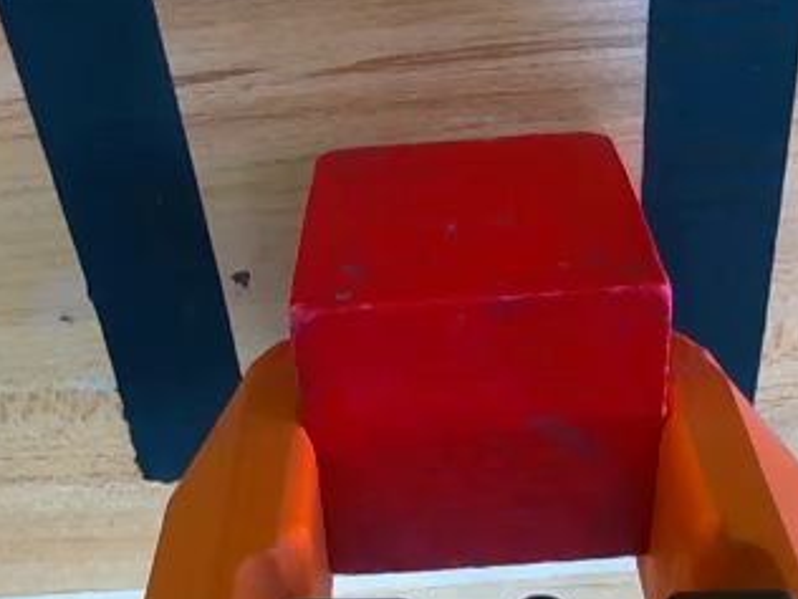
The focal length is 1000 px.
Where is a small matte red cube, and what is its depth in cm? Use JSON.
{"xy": [481, 286], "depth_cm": 10.8}
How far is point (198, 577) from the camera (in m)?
0.10
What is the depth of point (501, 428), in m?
0.12
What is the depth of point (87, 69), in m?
0.13
